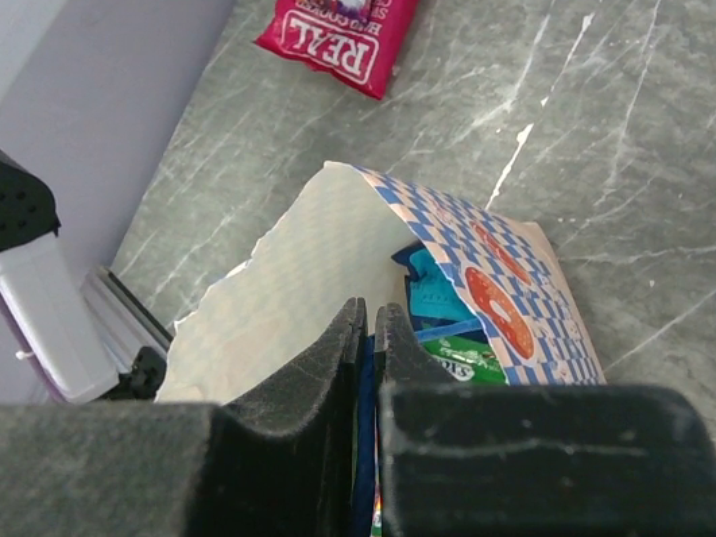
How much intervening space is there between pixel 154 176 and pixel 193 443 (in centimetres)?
83.9

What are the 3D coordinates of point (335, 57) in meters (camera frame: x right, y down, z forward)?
(-0.025, -0.237, 0.586)

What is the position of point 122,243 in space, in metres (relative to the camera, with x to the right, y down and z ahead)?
(-0.357, -0.039, 0.828)

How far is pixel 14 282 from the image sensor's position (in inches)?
18.26

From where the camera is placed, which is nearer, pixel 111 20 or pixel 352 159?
pixel 352 159

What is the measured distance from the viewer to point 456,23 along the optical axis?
550 millimetres

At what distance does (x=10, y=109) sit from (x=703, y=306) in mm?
781

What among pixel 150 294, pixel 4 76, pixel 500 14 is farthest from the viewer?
pixel 150 294

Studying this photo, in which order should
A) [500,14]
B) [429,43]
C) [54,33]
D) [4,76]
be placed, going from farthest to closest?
[54,33]
[429,43]
[500,14]
[4,76]

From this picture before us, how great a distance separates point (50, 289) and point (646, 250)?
0.517 m

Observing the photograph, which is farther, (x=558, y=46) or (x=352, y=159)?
(x=352, y=159)

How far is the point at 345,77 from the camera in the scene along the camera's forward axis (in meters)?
0.584

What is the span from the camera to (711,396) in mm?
382

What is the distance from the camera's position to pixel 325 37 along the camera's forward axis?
0.593 meters

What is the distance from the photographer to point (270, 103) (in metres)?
0.691

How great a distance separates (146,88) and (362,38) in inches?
14.44

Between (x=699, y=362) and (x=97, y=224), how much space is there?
0.795 m

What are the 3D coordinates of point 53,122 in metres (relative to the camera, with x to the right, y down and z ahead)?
(-0.397, -0.192, 0.708)

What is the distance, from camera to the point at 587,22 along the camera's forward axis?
0.471 m

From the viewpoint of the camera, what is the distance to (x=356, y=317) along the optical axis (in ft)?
0.458

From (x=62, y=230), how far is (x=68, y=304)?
0.337m

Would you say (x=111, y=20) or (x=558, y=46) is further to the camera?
(x=111, y=20)

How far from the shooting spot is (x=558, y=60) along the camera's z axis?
483mm
